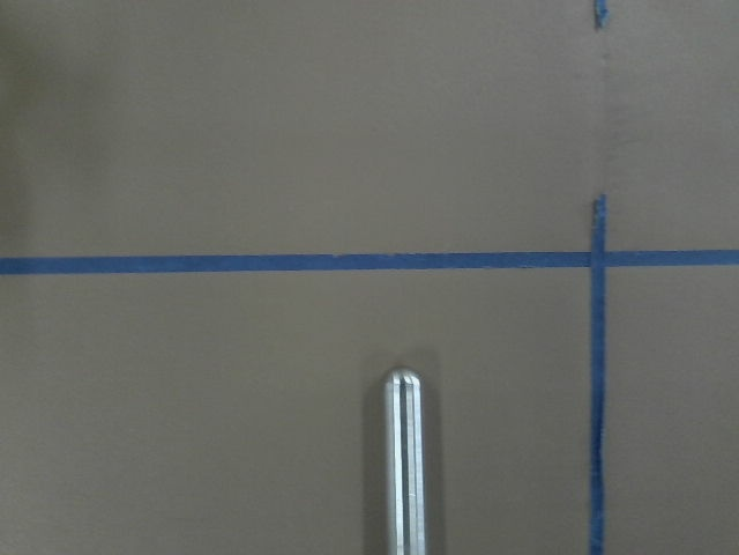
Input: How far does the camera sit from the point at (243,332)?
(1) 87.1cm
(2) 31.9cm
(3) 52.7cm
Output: (2) 31.9cm
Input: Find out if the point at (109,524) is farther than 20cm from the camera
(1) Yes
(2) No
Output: (1) Yes
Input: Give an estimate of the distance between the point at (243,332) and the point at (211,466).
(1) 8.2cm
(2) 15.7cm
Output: (1) 8.2cm
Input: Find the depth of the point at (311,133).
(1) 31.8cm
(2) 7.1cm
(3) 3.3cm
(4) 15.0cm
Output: (1) 31.8cm
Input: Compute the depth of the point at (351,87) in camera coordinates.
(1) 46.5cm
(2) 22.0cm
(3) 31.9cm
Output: (3) 31.9cm
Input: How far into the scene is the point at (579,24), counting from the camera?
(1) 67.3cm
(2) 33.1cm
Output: (2) 33.1cm
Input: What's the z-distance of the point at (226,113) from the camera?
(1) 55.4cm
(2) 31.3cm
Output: (2) 31.3cm
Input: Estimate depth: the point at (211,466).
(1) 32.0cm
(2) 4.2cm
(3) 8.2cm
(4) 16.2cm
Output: (1) 32.0cm
